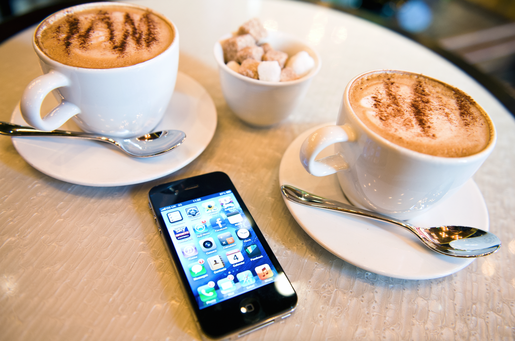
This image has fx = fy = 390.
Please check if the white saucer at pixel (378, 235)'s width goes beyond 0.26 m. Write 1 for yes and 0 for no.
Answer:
0
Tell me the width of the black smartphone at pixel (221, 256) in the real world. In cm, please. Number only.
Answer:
5.6
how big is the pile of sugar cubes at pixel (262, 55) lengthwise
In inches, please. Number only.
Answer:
2.9
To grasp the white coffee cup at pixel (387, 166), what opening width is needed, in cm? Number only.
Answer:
9.9
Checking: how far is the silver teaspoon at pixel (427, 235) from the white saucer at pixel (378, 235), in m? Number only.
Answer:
0.031
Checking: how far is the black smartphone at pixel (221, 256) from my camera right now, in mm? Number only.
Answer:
230
